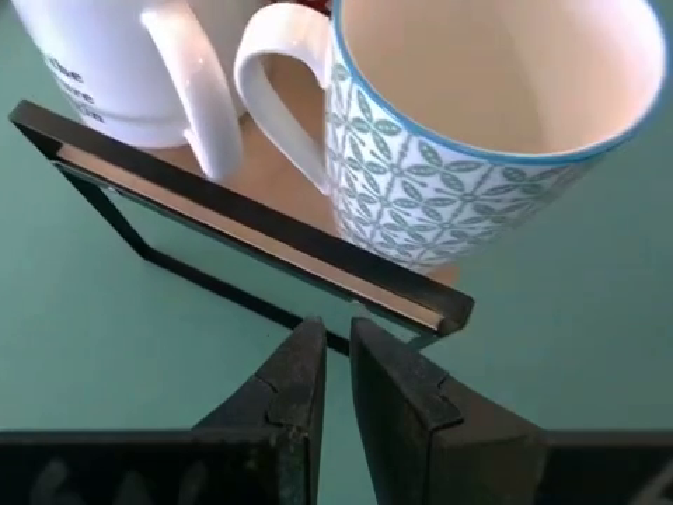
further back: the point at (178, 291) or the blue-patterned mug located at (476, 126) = the point at (178, 291)
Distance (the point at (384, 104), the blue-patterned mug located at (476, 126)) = 69 millimeters
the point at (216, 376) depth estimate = 317 millimeters
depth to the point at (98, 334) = 319 millimeters
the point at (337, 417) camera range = 314 millimeters
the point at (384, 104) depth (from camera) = 106 millimeters
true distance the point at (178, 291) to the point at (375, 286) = 213 millimeters
